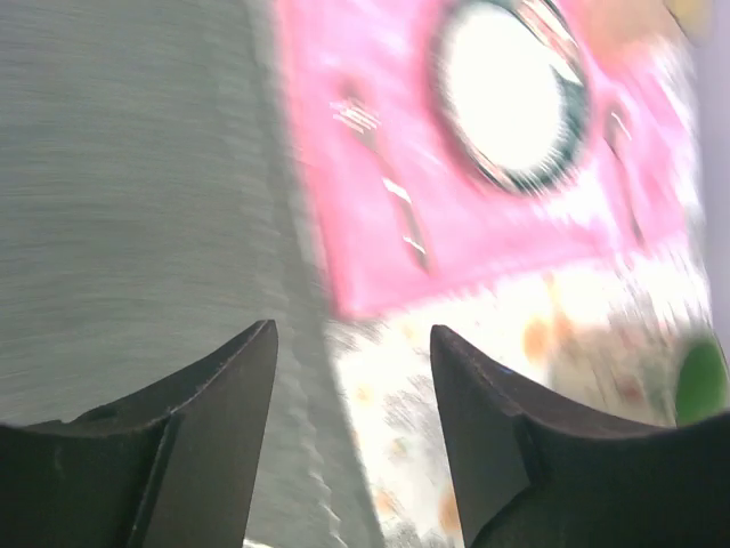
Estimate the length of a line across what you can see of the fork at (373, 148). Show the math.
True span ≈ 12.8 cm
Edges: (343, 94), (425, 240)
Apparent span = √((425 - 343)² + (240 - 94)²) = 167 px
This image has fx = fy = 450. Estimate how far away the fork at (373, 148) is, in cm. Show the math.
Depth = focal length · true span / apparent span = 450 · 12.8 / 167 = 34.5 cm
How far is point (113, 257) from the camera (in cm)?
25.3
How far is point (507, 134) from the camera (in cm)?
40.8
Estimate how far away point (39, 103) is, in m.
0.237
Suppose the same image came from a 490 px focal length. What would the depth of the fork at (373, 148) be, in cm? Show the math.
Depth = focal length · true span / apparent span = 490 · 12.8 / 167 = 37.6 cm
